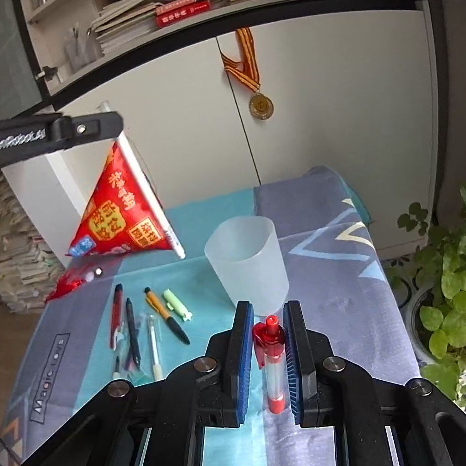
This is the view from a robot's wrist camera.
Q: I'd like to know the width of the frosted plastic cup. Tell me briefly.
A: Something like 2.7 in.
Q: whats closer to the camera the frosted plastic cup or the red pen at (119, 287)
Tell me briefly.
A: Going with the frosted plastic cup.
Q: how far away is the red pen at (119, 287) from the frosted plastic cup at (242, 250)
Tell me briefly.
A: About 9.2 in apart.
